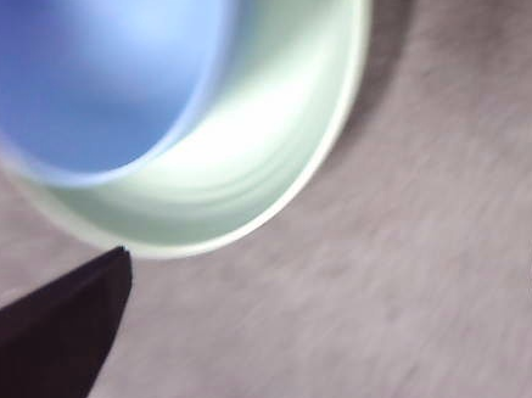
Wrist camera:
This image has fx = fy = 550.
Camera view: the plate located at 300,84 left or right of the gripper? left
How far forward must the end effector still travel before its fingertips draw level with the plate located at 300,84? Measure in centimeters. about 10.8 cm
